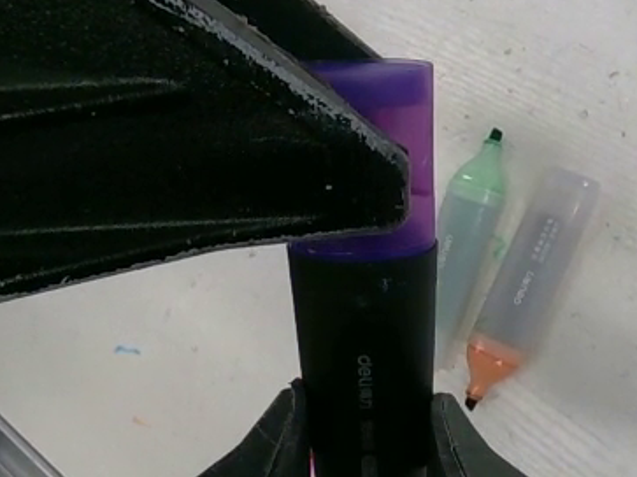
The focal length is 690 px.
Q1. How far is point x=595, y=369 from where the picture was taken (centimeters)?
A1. 26.1cm

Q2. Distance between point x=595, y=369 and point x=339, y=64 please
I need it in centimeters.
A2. 19.5cm

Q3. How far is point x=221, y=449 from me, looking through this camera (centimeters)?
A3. 33.3cm

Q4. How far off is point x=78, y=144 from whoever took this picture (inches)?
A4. 3.8in

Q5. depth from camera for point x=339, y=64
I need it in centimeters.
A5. 11.8cm

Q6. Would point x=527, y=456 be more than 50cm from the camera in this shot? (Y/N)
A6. N

